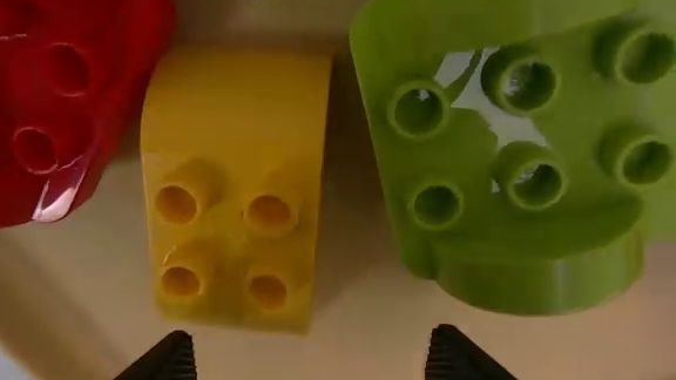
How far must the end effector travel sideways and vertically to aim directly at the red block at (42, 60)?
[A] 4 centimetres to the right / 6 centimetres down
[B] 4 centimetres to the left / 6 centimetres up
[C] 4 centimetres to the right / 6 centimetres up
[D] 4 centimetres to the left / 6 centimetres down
B
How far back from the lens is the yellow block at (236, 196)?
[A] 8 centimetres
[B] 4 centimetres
A
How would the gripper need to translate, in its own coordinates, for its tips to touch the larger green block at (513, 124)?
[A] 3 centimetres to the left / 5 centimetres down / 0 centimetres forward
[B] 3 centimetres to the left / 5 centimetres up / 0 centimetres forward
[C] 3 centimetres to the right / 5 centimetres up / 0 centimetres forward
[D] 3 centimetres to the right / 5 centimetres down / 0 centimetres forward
C
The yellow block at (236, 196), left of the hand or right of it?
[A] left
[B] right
A
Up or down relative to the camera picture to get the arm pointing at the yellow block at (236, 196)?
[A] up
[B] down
A
